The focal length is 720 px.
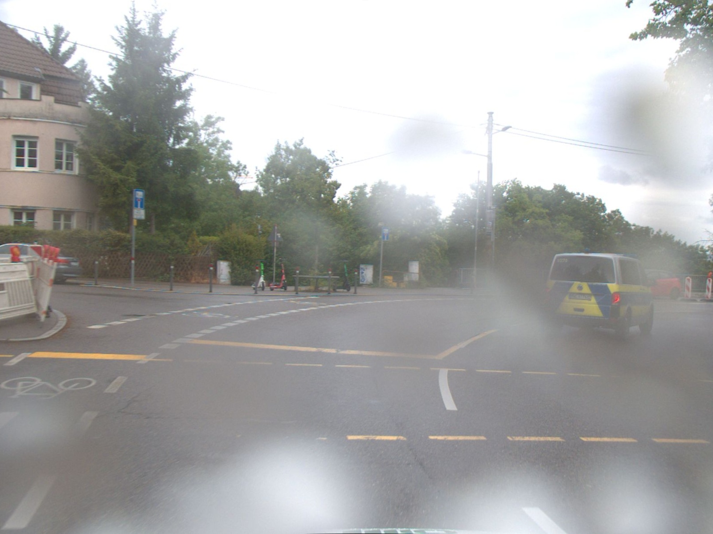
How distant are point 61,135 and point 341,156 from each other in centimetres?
1341

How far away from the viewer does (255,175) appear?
58114 mm

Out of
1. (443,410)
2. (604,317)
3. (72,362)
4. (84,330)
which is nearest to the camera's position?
(443,410)

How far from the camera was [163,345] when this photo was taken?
38.6ft

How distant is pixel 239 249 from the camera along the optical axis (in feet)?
111

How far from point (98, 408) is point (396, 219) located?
34048 mm

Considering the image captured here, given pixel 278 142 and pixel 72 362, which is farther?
pixel 278 142

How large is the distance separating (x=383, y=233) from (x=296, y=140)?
23397mm

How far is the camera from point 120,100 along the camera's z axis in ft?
108

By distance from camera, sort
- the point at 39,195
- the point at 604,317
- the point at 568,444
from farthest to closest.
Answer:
the point at 39,195 → the point at 604,317 → the point at 568,444

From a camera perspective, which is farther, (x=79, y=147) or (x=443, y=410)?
(x=79, y=147)

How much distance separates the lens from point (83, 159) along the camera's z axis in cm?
3286

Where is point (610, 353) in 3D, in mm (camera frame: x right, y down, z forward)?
(4988, 1621, 14105)

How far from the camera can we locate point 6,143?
106 ft

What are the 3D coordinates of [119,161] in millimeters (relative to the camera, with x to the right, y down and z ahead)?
(-10742, -4562, 32682)

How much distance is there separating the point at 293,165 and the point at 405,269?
14991mm

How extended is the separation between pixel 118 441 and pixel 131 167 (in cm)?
2795

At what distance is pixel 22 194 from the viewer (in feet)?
107

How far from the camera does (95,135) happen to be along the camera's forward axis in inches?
1334

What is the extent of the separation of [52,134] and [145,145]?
4262 mm

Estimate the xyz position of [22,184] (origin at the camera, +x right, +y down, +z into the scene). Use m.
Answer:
(-15.01, -3.57, 32.48)

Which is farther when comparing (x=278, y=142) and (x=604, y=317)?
(x=278, y=142)

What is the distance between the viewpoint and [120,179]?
102 feet
